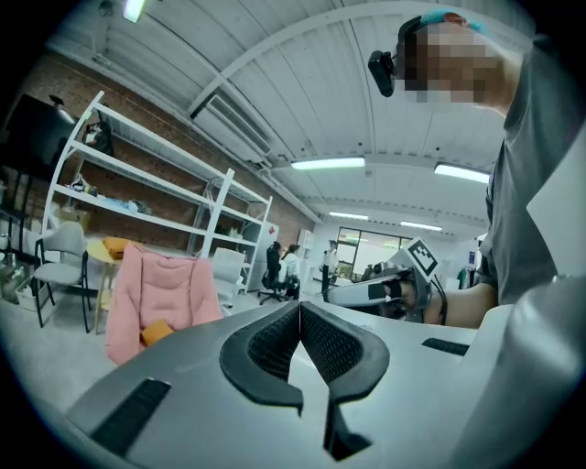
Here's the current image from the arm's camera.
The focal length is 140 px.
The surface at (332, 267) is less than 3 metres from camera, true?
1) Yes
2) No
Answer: 2
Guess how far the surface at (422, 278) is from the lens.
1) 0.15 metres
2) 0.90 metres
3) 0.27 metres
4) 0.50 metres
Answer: 1
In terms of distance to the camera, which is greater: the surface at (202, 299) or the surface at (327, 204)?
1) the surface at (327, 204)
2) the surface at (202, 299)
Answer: 1
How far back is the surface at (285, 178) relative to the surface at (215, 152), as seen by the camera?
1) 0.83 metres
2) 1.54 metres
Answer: 2
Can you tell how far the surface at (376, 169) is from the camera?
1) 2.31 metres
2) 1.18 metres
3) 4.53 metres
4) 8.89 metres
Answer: 1
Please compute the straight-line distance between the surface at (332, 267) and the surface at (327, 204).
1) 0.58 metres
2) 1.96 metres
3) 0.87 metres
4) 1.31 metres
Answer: 2
